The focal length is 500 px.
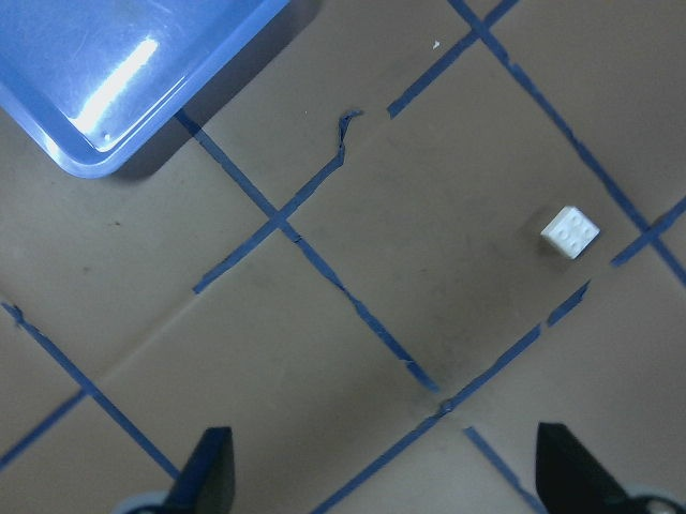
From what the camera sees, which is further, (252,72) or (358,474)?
(358,474)

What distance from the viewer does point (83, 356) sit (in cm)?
45.7

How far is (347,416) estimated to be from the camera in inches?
18.29

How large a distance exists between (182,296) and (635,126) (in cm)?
42.7

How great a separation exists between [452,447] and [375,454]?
0.239 feet

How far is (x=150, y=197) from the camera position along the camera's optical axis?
17.29 inches

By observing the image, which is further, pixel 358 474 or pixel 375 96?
pixel 358 474

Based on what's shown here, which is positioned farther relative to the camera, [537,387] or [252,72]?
[537,387]

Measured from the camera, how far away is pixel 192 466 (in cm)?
12.1

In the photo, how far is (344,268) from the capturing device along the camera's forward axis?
44.8 cm

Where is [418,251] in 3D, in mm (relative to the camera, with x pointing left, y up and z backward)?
(-66, 7, -446)

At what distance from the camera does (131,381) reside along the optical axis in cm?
46.0

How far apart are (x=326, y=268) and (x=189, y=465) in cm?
32.8

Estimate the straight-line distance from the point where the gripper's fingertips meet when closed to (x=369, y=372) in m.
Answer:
0.303

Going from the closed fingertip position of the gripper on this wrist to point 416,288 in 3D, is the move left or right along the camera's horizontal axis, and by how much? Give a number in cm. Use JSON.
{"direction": "right", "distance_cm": 5.3}

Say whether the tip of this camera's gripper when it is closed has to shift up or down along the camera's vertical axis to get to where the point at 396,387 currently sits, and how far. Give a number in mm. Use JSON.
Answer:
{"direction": "down", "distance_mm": 61}

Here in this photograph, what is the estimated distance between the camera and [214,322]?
0.453 m

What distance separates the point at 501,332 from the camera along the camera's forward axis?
45.5 cm

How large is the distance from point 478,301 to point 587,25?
255 mm

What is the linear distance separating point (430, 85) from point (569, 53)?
4.81 inches

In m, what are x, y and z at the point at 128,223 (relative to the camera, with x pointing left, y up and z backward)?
(0.192, 0.032, -0.442)

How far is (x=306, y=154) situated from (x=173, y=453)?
305mm

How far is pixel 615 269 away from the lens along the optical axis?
44.8 centimetres

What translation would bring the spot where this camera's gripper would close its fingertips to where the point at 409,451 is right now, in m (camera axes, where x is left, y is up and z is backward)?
(-0.049, -0.124, -0.308)

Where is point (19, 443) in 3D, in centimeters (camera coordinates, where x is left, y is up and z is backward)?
(30.7, -17.5, -46.7)
